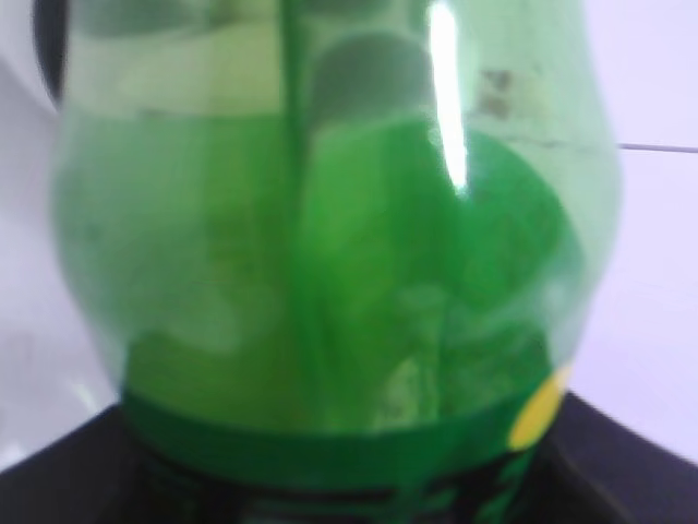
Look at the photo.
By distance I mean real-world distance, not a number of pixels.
| distance the point at (616, 252) to the point at (599, 359) | 6.7 cm |
| depth to the point at (597, 338) | 33.6 cm |
| estimated depth of the point at (616, 252) | 33.0 cm |
